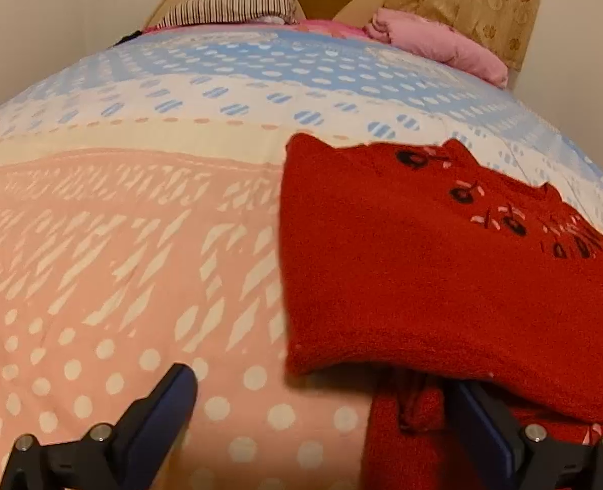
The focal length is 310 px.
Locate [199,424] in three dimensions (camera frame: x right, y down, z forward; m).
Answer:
(-0.038, 0.065, 0.095)

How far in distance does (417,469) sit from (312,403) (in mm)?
47

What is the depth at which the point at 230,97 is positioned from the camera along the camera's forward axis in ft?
1.019

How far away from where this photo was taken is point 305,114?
0.296 metres

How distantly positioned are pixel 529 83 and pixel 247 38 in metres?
1.706

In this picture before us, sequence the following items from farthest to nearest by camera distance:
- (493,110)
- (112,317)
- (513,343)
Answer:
(493,110), (112,317), (513,343)

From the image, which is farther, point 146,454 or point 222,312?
point 222,312

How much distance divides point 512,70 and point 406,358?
2047mm

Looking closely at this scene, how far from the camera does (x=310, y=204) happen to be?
16.1 centimetres

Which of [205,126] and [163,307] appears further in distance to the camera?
[205,126]

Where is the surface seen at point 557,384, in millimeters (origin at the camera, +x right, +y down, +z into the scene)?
(104, 53, 83)

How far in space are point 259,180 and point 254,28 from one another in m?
1.070

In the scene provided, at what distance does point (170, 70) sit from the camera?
1.342 feet

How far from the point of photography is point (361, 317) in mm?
104

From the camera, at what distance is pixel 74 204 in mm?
174

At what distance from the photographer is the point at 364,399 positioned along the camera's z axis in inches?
4.23

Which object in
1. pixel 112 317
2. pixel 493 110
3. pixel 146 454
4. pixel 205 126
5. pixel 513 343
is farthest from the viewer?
pixel 493 110

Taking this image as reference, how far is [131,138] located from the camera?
236mm

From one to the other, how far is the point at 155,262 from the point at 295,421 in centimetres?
10.5

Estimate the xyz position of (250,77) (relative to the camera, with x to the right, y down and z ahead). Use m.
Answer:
(-0.072, -0.236, 0.384)

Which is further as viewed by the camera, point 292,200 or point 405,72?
point 405,72

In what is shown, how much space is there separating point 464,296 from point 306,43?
807 mm

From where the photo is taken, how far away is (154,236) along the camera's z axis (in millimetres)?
161
